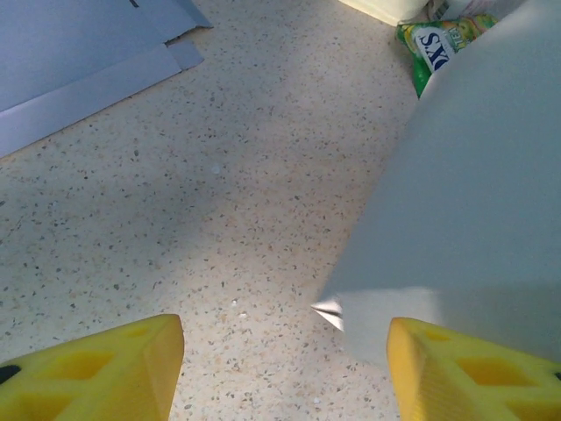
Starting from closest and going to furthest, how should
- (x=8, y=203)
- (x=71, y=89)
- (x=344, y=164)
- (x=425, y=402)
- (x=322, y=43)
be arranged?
(x=425, y=402) < (x=8, y=203) < (x=71, y=89) < (x=344, y=164) < (x=322, y=43)

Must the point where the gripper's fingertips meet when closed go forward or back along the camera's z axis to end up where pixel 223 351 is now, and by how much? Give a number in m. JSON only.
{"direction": "forward", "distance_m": 0.145}

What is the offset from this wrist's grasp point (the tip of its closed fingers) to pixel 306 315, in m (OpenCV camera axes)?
(0.019, 0.047, 0.171)

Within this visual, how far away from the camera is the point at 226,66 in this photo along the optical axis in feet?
1.070

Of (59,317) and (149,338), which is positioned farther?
(59,317)

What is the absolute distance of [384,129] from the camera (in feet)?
1.162

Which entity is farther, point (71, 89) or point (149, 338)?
point (71, 89)

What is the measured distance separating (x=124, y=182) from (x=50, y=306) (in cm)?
9.7

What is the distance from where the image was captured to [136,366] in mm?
67

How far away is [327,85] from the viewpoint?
1.161 ft

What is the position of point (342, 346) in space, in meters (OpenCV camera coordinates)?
(0.048, 0.105, 0.263)

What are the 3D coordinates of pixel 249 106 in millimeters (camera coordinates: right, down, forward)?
(-29, -96, 317)

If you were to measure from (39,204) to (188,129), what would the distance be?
124mm

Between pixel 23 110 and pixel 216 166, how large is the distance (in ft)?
0.474

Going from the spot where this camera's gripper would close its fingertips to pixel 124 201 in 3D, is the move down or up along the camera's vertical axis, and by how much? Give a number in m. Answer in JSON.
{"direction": "up", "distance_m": 0.041}

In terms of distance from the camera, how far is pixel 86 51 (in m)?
0.275

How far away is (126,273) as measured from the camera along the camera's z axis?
9.40 inches

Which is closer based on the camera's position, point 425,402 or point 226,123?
point 425,402

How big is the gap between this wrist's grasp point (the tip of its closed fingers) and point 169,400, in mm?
33

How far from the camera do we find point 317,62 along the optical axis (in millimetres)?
361

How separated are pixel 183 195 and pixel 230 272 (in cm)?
7.2

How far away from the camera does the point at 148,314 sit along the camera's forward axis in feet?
0.766

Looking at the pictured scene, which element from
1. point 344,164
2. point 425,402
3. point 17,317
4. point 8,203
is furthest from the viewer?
point 344,164

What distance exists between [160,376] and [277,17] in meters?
0.383

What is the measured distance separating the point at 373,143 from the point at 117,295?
0.266 m

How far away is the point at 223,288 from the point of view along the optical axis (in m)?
0.254

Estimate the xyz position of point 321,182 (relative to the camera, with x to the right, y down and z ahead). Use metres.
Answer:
(0.037, -0.025, 0.310)
